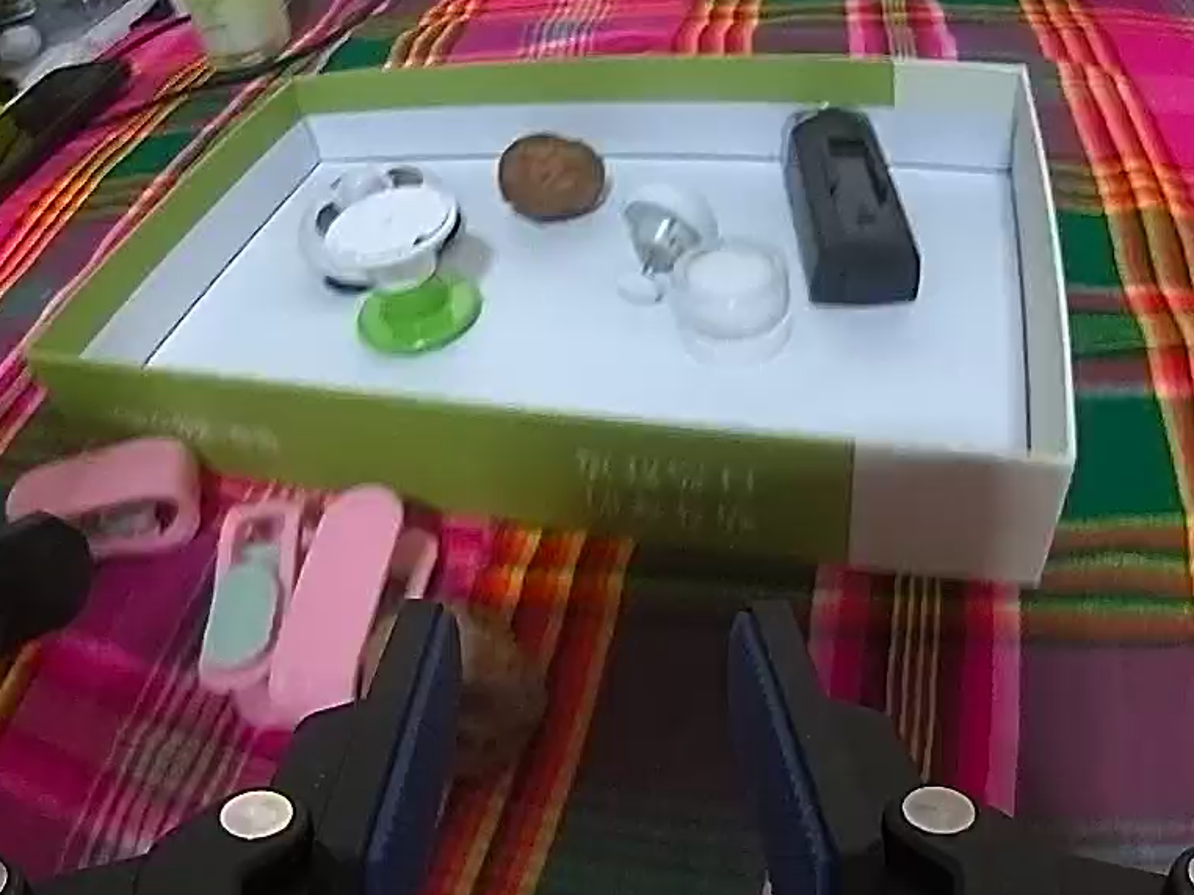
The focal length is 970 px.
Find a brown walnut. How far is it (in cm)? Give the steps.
Position in the image: (550, 176)
Opposite edges: (497, 178), (608, 178)
Size in the image = 608 − 497 = 111 px
Actual size ≈ 3.1 cm
Distance = focal length × actual size ÷ size in the image = 970 × 3.1 ÷ 111 = 27.1 cm
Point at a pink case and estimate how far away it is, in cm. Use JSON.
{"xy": [116, 513], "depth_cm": 20.9}
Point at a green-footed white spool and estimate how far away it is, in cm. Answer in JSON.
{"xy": [406, 262], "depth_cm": 22.5}
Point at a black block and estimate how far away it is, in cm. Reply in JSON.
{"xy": [853, 207], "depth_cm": 22.3}
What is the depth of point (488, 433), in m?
0.178
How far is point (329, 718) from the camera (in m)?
0.092
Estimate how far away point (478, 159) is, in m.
0.311
